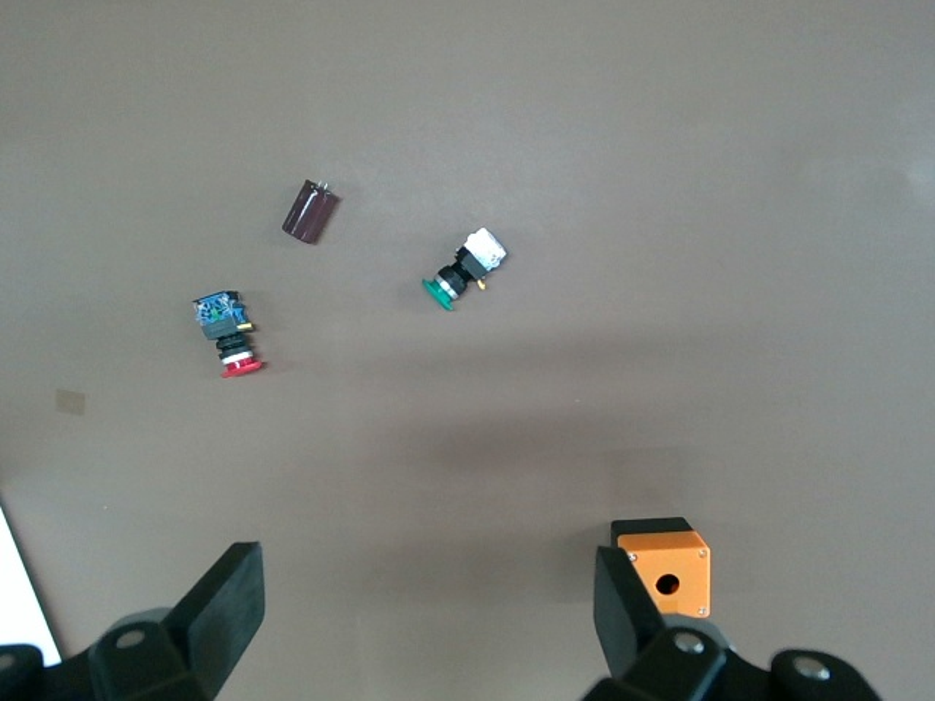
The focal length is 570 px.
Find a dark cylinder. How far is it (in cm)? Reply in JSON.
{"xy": [310, 213], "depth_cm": 51.2}
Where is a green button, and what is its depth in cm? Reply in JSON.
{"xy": [463, 273], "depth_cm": 51.9}
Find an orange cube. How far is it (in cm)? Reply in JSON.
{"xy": [665, 570], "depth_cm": 52.0}
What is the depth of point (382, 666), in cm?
61.0
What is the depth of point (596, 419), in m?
0.559
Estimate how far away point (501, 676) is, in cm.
60.8
